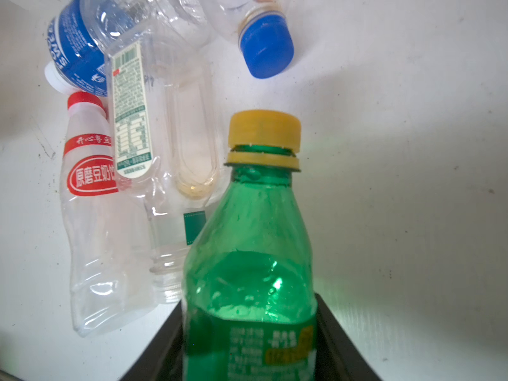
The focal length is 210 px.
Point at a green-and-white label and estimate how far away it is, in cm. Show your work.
Position in the image: (133, 140)
Endpoints: (128, 46), (134, 177)
Size in the image = sqrt((134 - 128)**2 + (177 - 46)**2) = 131 px
Real size ~ 8.2 cm
Distance = focal length * real size / size in the image = 210 * 8.2 / 131 = 13.1 cm
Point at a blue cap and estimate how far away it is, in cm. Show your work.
Position in the image: (266, 43)
Endpoints: (243, 54), (291, 38)
Size in the image = sqrt((291 - 243)**2 + (54 - 38)**2) = 51 px
Real size ~ 3.0 cm
Distance = focal length * real size / size in the image = 210 * 3.0 / 51 = 12.4 cm
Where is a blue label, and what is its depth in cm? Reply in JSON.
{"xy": [78, 57], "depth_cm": 16.9}
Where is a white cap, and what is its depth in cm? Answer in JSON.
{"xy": [65, 88], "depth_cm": 21.0}
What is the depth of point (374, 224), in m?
0.13
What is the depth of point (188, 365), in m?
0.07
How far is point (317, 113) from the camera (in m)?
0.14
